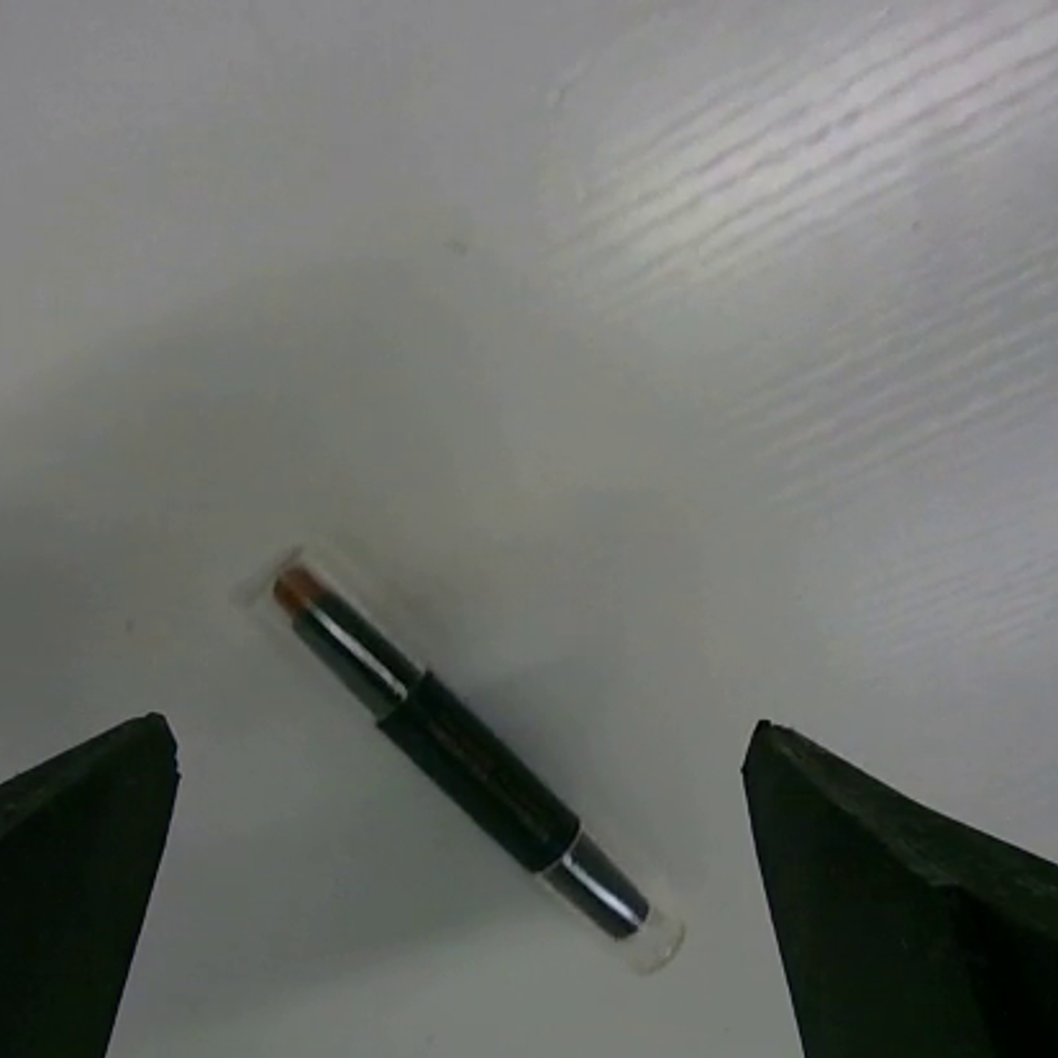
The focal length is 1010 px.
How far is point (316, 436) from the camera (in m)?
0.202
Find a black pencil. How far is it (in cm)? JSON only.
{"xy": [477, 780], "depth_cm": 21.1}
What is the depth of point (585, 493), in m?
0.205
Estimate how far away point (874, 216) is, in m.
0.190
